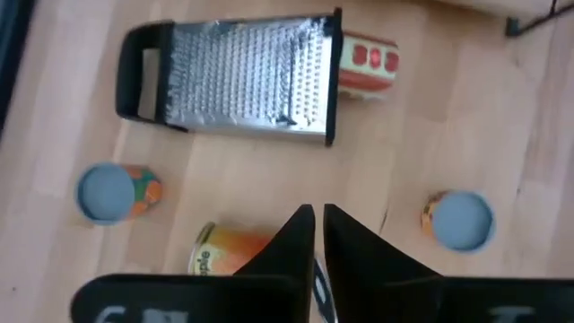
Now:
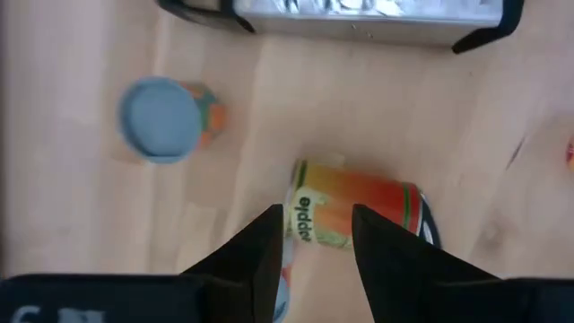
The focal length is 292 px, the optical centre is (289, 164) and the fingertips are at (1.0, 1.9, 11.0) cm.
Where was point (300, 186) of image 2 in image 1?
[203, 242]
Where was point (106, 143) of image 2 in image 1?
[66, 210]
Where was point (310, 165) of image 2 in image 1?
[216, 227]
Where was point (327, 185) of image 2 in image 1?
[225, 242]
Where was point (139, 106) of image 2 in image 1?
[92, 183]
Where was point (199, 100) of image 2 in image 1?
[138, 179]
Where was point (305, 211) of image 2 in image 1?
[205, 262]
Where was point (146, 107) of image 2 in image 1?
[97, 184]
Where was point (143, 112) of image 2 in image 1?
[94, 187]
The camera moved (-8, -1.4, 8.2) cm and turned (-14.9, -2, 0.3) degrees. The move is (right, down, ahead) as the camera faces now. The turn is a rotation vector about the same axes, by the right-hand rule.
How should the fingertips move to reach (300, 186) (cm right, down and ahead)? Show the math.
Match in image 1: (203, 242)
Lens distortion: small
With the camera's turn undone = (203, 242) rotated by (14.9, 2, -0.3) degrees = (217, 164)
Parallax in x = 217 - 300 = -83 px
Pixels from centre = 217 - 289 = -72 px
Depth = (focal length * move right - pixels from centre * move ahead) / parallax = (292 * (-8) - (-72) * 8.2) / (-83) = (-2336 - (-590.4)) / (-83) = -1745.6 / (-83) = 21.0 cm
Right of the camera = (x - centre x) * depth / focal length = (300 - 289) * 21.0 / 292 = 0.8 cm
Down from the camera = (y - centre y) * depth / focal length = (186 - 164) * 21.0 / 292 = 1.6 cm
Offset = (right, down, depth) - fingertips = (0.8, 1.6, 21.0) - (1.0, 1.9, 11.0) = (-0.2, -0.3, 10.0) cm
Between the fingers? no
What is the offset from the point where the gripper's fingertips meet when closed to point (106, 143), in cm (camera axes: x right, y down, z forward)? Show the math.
Match in image 1: (66, 210)
Lens distortion: small, but the point shifts too little to triangulate reliably
Depth by eye: about 27.4 cm
Right of the camera: about -17.4 cm
Down from the camera: about -2.0 cm
Offset = (right, down, depth) - fingertips = (-17.4, -2.0, 27.4) - (1.0, 1.9, 11.0) = (-18.4, -3.9, 16.4) cm
Between the fingers? no
